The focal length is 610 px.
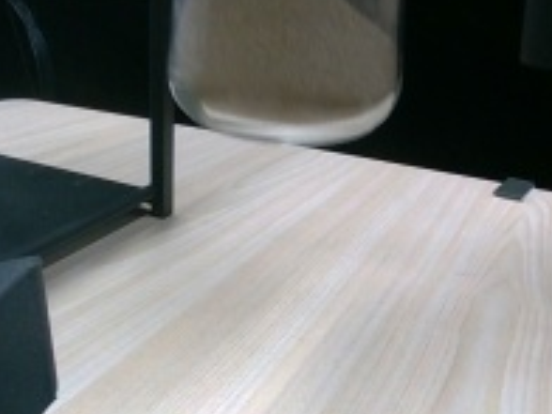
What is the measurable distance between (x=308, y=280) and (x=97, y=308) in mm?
102

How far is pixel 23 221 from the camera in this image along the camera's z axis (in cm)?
33.3

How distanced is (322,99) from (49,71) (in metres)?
1.333

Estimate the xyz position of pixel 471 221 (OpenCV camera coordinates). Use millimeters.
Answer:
(128, 10, 397)

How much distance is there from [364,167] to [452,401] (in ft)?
0.958

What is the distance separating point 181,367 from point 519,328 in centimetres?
15.2

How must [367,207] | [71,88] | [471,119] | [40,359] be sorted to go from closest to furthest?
[40,359] → [367,207] → [471,119] → [71,88]

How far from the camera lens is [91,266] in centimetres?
30.9

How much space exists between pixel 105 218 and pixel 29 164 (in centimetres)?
12.2

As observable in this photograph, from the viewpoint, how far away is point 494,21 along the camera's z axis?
0.899 m

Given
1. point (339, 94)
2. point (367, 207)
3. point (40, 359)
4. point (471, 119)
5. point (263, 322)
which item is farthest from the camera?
point (471, 119)

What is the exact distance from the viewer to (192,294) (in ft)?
0.942

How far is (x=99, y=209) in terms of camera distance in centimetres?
34.4

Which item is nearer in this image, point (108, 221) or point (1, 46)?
point (108, 221)

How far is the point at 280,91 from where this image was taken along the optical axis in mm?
141

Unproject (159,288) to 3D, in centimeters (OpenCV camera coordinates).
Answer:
(-5.5, 3.9, 28.9)

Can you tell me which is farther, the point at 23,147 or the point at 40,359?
the point at 23,147

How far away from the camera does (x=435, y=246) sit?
0.354 metres

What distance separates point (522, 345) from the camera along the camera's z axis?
259mm

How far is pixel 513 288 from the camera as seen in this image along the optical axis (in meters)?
0.308

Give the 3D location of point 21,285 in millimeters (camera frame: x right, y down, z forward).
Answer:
(-35, 11, 83)

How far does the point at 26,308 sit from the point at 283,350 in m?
0.171

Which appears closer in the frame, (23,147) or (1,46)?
(23,147)
